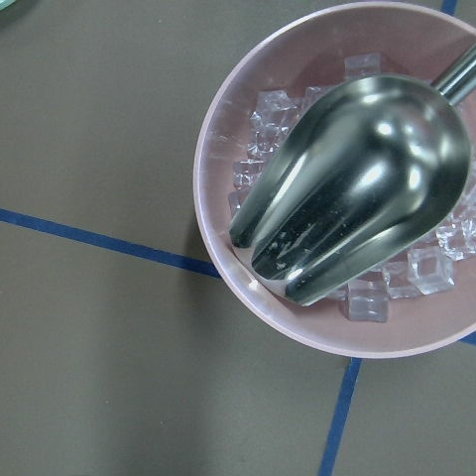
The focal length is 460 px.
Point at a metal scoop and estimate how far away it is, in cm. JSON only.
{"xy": [367, 174], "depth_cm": 26.1}
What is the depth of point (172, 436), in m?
0.365
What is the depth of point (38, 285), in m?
0.376
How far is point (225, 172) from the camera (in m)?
0.314
